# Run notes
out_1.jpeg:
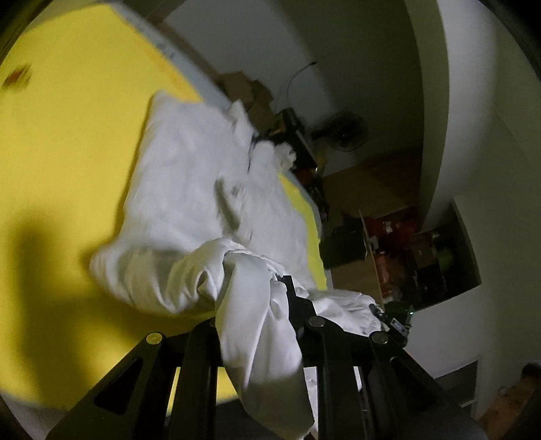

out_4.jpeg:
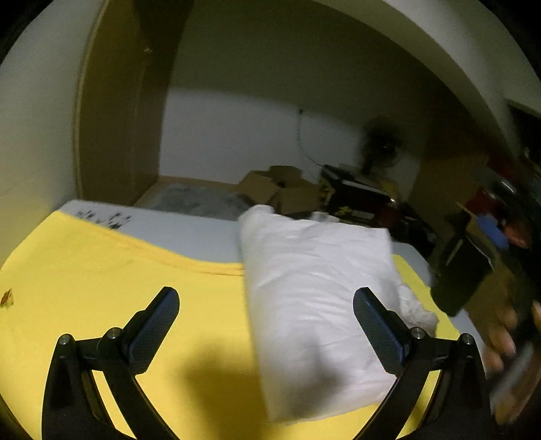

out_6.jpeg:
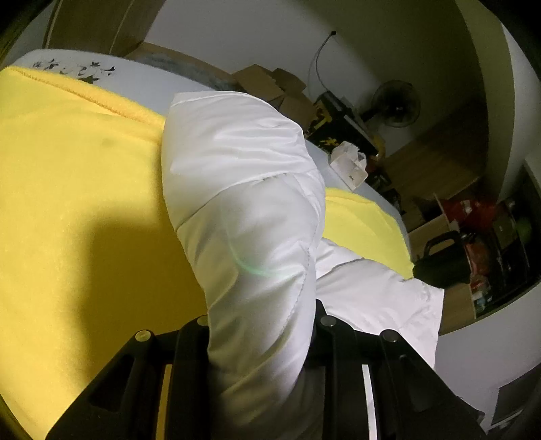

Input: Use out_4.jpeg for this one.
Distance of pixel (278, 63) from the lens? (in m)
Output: 1.296
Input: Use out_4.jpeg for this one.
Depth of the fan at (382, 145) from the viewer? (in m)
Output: 1.433
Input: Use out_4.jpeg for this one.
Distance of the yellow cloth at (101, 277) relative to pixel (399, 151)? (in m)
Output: 2.014
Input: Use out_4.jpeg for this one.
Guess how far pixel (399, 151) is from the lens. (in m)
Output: 1.453
